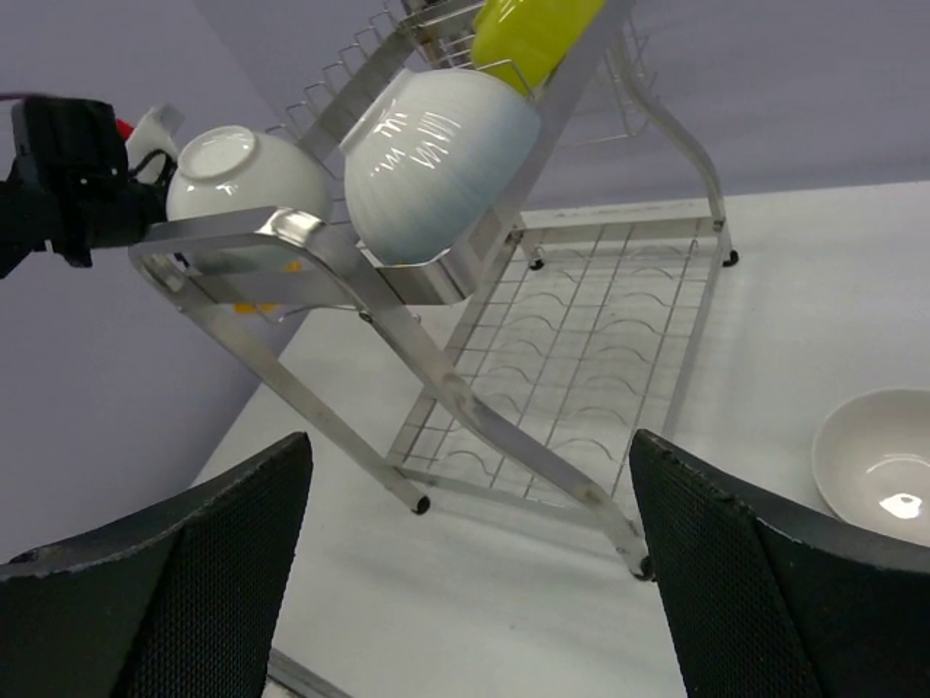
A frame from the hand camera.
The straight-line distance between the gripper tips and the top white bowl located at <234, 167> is 303 millimetres.
